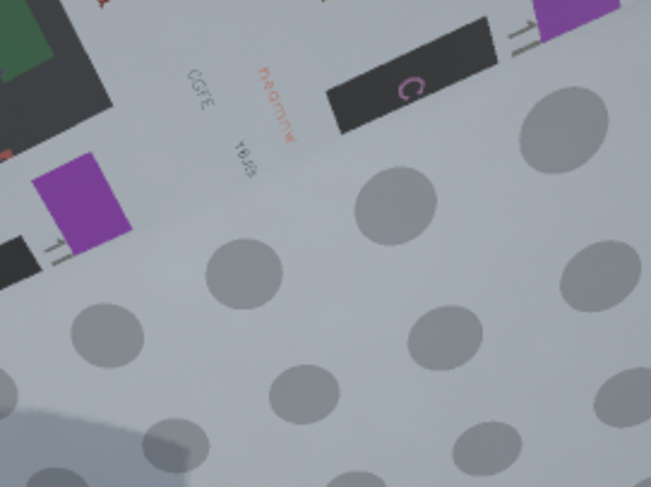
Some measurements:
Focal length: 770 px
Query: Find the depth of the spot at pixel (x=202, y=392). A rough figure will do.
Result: Roughly 14 cm
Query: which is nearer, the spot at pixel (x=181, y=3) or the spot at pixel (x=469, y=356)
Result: The spot at pixel (x=181, y=3)
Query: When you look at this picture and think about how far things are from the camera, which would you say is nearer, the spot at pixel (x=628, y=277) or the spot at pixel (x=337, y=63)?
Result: The spot at pixel (x=337, y=63)
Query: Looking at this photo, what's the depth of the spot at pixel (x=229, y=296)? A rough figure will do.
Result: Roughly 13 cm
